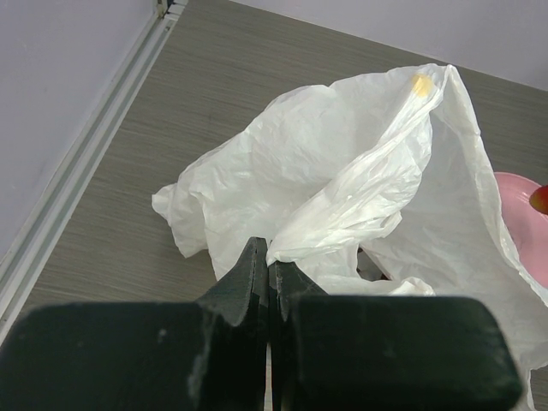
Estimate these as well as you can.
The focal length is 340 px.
Is the spot at pixel 245,184 less than 10 cm from the camera? Yes or no? no
Distance between the spot at pixel 195,272 and the spot at pixel 145,32 please approximately 46.1 cm
Depth to the spot at pixel 502,32, please. approximately 57.3 cm
What's the length of the vector from the spot at pixel 63,297 to the spot at pixel 464,59? approximately 74.5 cm
Find the depth of the spot at pixel 63,297. approximately 35.6 cm
